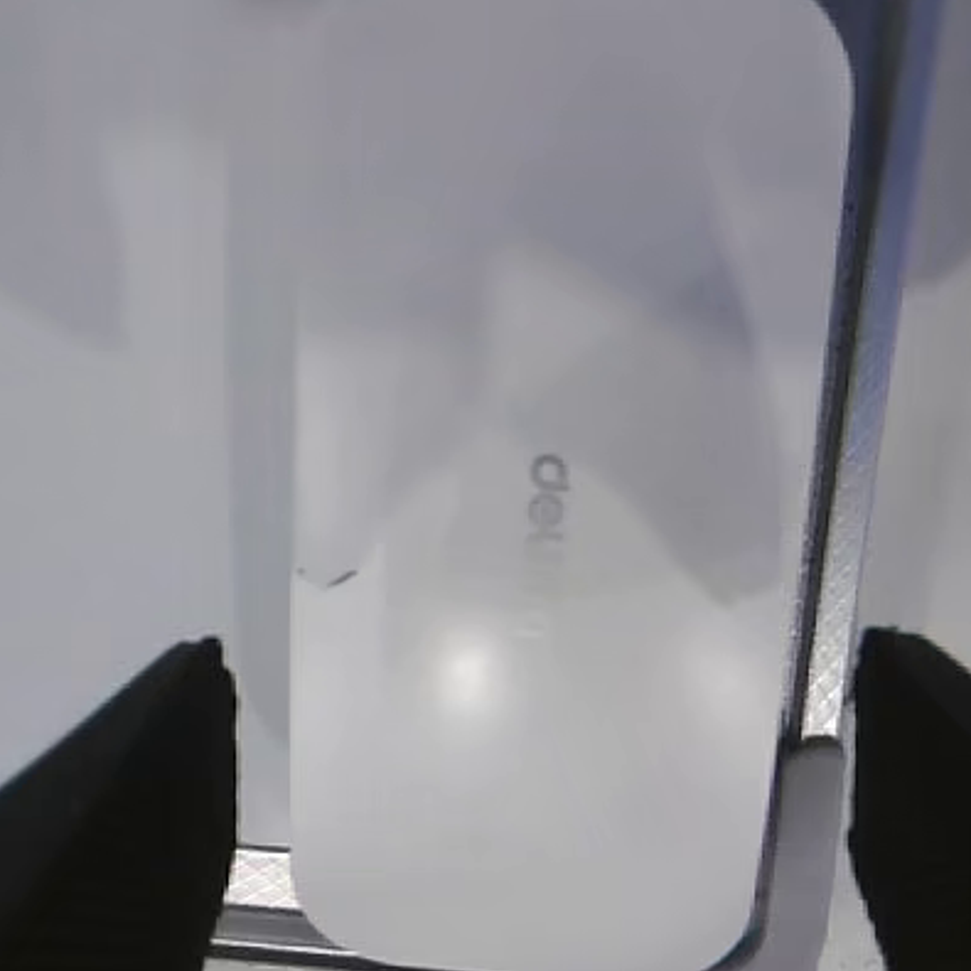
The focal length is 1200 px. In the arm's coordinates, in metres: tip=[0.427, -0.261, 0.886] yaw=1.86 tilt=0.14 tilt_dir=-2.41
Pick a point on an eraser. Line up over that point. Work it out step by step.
Eraser: pixel (556, 480)
Where the gripper would land: (546, 599)
Gap right in the picture: about 0.001 m
Gap up in the picture: about 0.015 m
Picture right, in the arm's axes = (cos(yaw), sin(yaw)) = (cos(1.86), sin(1.86)) = (-0.285, 0.958)
Picture up, in the arm's axes = (-sin(yaw), cos(yaw)) = (-0.958, -0.285)
Move = gap right * picture right + gap up * picture up = 0.001 * (-0.285, 0.958) + 0.015 * (-0.958, -0.285) = (-0.015, -0.003) m
Target = tip + move = (0.427, -0.261) + (-0.015, -0.003) = (0.412, -0.264) m
Distance to move = sqrt((-0.015)^2 + (-0.003)^2) = 0.015 m
Already lined up (within 0.02 m)? 0.015 < 0.02, so yes
